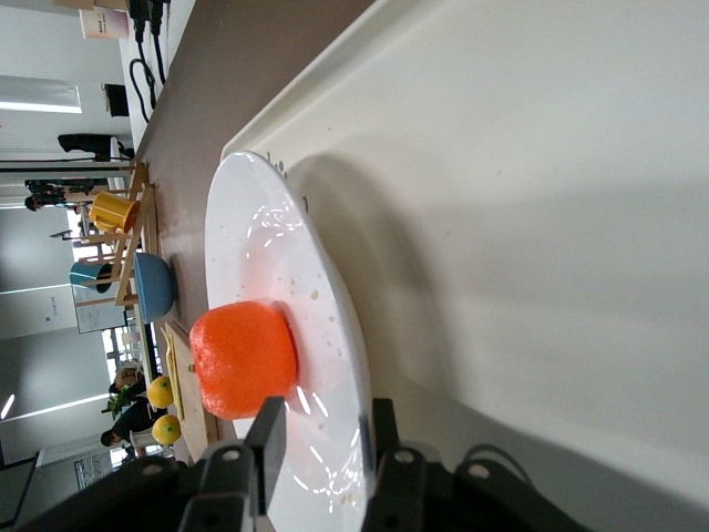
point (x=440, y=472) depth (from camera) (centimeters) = 11.6
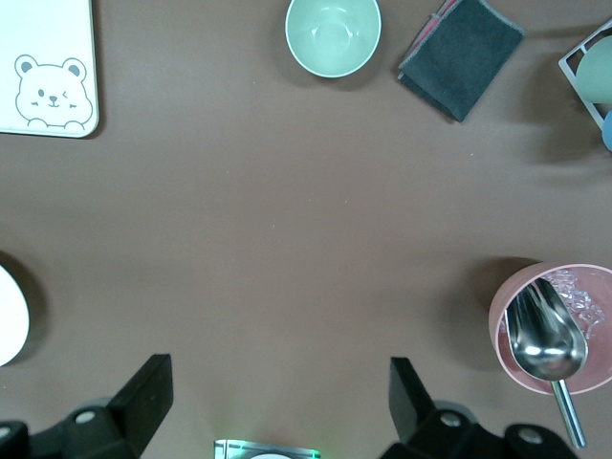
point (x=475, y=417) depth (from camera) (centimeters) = 63.8
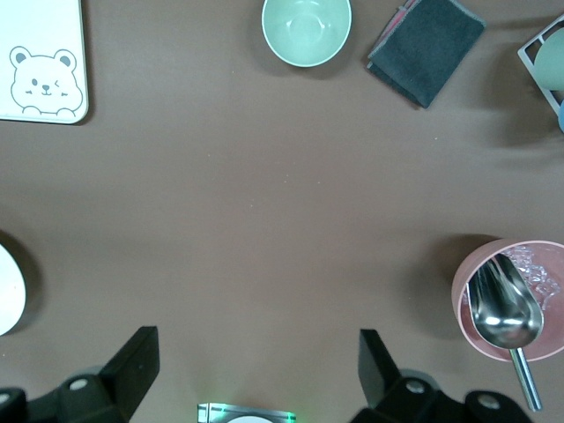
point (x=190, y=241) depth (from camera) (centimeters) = 59.1
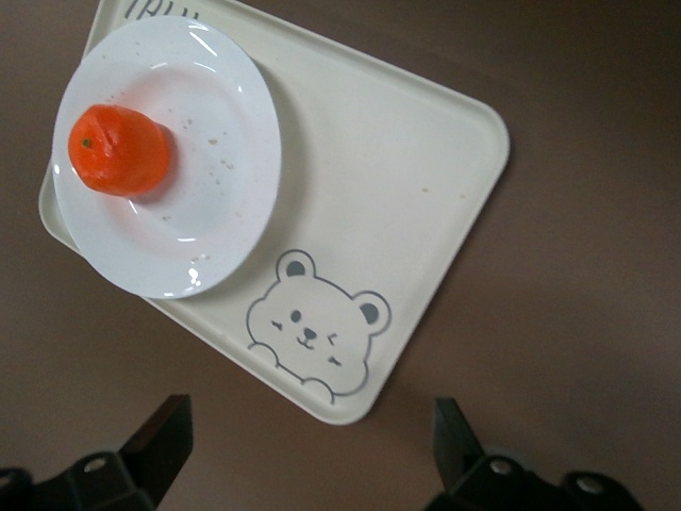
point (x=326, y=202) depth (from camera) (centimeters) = 32.5
